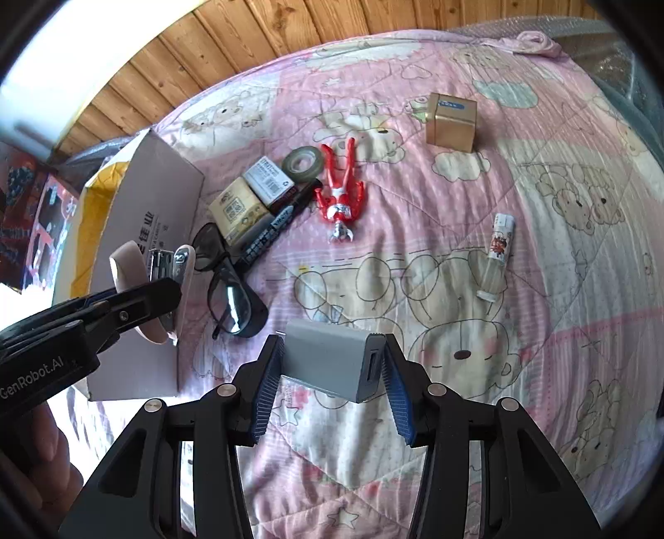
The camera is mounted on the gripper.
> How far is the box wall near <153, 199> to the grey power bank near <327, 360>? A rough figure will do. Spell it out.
Twenty-seven centimetres.
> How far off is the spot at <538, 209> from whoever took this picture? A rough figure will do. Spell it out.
Eighteen centimetres.
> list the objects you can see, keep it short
grey block, sunglasses, red figure, tape roll, marker, small boxes, white tube, open box, quilt, grippers
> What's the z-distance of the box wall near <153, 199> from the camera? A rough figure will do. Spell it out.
Twenty-four centimetres.
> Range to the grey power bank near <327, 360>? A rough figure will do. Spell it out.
Ten centimetres.
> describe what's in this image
A black gripper holds a grey block over a pink cartoon-print quilt with sunglasses, a red figure, small boxes and other odds and ends scattered on it.
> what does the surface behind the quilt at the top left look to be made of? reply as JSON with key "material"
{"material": "wood"}
